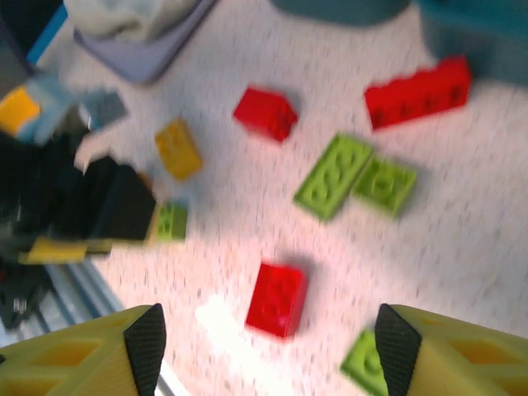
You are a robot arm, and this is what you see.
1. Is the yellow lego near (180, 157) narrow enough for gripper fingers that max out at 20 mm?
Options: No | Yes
No
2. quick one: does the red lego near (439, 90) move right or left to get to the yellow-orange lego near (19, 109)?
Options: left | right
left
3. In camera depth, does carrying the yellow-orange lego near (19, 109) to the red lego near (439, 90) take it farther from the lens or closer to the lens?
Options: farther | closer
closer
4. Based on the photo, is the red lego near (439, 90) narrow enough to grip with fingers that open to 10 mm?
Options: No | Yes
No
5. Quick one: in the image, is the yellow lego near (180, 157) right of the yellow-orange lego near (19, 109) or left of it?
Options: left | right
right
